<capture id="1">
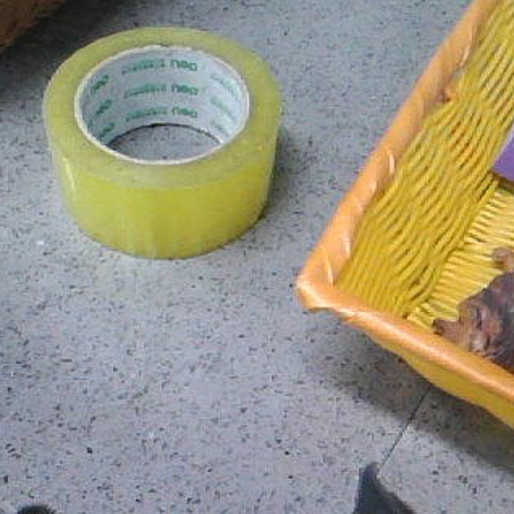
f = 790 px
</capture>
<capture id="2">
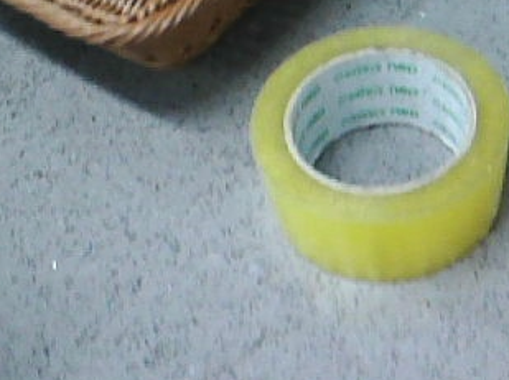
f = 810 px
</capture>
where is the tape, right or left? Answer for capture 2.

Right

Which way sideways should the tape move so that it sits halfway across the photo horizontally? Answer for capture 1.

Right

